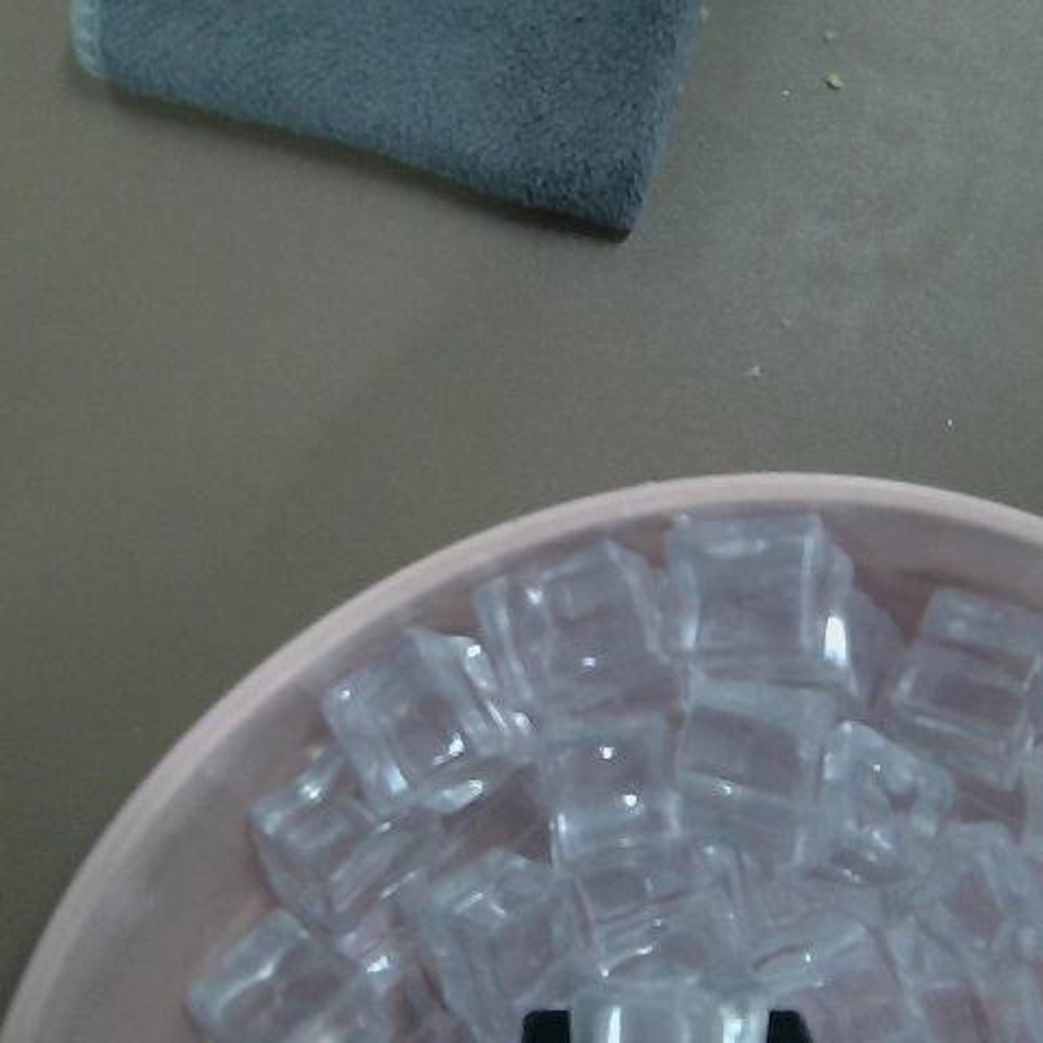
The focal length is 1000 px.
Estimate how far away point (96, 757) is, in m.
0.215
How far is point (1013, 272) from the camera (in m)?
0.233
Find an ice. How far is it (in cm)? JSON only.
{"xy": [422, 729], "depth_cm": 15.8}
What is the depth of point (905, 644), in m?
0.173
